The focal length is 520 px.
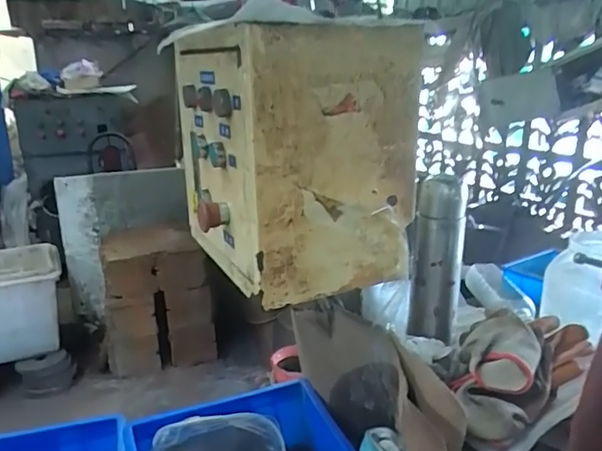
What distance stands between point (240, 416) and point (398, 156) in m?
0.497

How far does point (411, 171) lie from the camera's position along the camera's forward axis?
60.1 centimetres

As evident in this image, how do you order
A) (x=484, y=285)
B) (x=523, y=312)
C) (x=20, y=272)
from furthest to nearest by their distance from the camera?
(x=20, y=272), (x=484, y=285), (x=523, y=312)

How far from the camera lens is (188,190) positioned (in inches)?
31.06

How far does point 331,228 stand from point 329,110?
12.7cm

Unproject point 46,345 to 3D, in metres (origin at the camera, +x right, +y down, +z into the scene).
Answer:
(-1.039, 0.492, 2.118)

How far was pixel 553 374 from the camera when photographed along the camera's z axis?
60.1 centimetres

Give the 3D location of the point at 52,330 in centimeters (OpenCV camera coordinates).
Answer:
(-102.9, 43.8, 214.8)

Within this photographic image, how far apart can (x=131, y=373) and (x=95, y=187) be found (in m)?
0.838

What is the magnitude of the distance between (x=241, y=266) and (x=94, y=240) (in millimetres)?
1926

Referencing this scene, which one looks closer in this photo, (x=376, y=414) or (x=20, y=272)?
(x=376, y=414)

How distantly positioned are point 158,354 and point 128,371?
0.517 feet

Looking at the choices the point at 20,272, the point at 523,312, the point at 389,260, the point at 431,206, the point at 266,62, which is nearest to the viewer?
the point at 266,62

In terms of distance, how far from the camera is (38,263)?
7.366ft

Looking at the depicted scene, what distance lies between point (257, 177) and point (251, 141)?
0.121ft

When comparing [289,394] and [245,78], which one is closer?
[245,78]

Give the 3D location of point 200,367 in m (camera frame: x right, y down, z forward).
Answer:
(-0.443, 0.624, 2.274)

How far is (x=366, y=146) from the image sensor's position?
567 mm

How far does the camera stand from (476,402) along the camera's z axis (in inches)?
22.50

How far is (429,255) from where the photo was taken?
70.8cm

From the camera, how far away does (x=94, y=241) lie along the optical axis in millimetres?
2331

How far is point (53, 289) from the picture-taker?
7.080 ft

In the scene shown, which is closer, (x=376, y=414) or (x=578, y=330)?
(x=578, y=330)
